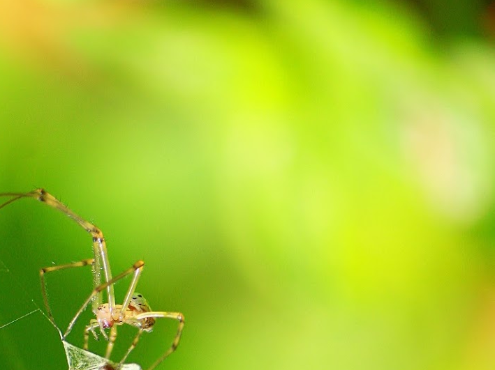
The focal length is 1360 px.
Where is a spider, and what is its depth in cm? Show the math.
Location: (102, 283)
Edges: (5, 191), (166, 357)
Size in pixels = sqrt((166 - 5)^2 + (357 - 191)^2) = 231 px
Actual size: about 2.0 cm
Distance from the camera = focal length * actual size / size in pixels = 1360 * 2.0 / 231 = 11.8 cm
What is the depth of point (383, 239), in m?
0.120
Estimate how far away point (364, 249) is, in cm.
12.0
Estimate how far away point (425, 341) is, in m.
0.136
